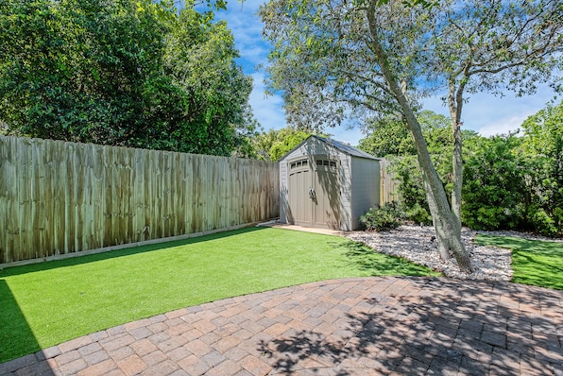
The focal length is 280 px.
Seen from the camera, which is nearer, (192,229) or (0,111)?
(192,229)

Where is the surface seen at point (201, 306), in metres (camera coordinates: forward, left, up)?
(3.12, 0.87, -1.30)

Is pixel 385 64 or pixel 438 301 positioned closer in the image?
pixel 438 301

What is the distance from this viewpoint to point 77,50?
820 cm

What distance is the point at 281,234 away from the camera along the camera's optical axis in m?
7.17

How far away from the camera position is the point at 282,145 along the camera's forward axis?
1566 centimetres

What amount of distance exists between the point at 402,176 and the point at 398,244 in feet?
10.2

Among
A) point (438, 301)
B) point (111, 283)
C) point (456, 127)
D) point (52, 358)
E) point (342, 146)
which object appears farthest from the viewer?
point (342, 146)

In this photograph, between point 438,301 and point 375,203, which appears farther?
point 375,203

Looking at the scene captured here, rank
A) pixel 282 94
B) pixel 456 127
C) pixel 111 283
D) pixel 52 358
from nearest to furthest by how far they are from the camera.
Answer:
pixel 52 358 < pixel 111 283 < pixel 456 127 < pixel 282 94

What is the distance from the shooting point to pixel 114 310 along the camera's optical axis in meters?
3.02

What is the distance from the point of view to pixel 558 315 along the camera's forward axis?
2.84 m

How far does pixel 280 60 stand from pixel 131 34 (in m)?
5.59

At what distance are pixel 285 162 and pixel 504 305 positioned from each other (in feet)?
22.3

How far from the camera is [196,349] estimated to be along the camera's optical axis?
234 centimetres

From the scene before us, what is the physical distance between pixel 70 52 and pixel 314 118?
739 centimetres

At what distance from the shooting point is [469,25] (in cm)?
501

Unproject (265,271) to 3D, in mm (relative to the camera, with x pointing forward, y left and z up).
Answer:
(4291, 233, -1273)

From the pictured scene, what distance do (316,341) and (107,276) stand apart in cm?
324

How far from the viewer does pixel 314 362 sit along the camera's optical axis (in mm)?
2172

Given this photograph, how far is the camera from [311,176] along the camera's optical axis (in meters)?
8.36

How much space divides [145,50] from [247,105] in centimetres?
401

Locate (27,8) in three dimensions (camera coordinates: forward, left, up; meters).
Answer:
(7.25, 6.49, 4.62)
